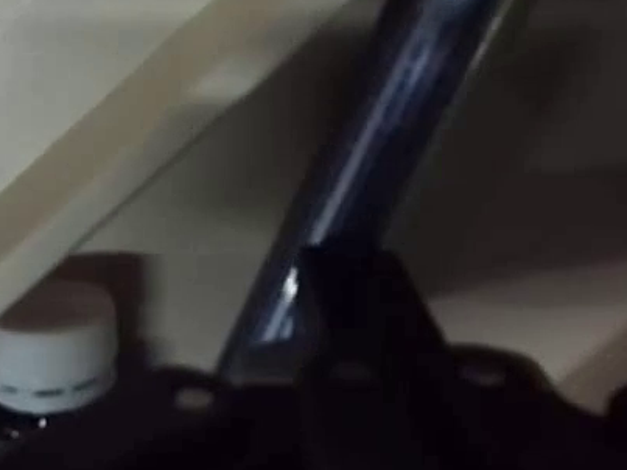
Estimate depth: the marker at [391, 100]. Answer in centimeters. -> 16.7 cm or so.
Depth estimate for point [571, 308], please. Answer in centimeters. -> Approximately 20.2 cm.
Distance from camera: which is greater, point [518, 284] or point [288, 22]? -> Point [518, 284] is further away.
